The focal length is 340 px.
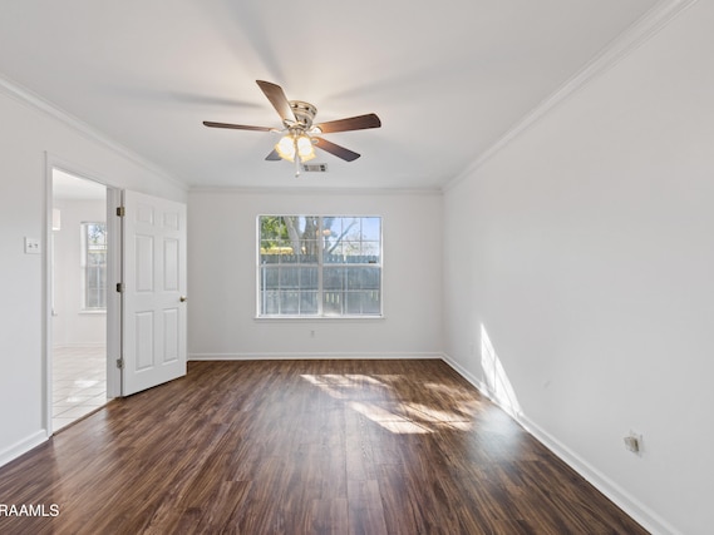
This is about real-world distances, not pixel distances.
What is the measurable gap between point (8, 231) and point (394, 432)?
10.1 feet

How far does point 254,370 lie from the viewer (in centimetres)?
436

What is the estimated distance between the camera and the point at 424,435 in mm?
2644

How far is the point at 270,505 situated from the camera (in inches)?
72.4

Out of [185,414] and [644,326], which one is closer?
[644,326]

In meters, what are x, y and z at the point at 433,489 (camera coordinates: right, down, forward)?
(0.44, 1.29, 1.99)

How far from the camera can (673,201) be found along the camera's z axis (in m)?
1.58

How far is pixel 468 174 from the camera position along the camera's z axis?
4033 millimetres

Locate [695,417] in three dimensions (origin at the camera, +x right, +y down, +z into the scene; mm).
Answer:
(1444, 643, 1494)

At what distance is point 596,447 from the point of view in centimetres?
205

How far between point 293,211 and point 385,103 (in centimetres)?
279

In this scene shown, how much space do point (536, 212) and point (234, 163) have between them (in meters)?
3.05

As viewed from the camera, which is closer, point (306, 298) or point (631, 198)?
point (631, 198)

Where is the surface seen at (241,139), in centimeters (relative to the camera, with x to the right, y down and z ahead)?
(-106, -117, 307)

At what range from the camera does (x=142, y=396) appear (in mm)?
3446

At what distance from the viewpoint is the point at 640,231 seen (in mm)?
1749

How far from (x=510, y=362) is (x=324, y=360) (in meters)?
2.60

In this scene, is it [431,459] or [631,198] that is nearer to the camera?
[631,198]

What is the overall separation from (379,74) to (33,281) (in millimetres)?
2793

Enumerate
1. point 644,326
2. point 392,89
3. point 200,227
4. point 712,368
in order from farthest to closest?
point 200,227
point 392,89
point 644,326
point 712,368

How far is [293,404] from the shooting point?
3.24m

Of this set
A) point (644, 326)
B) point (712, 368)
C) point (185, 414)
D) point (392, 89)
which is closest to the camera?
point (712, 368)

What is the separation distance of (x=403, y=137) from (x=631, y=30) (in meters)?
1.65
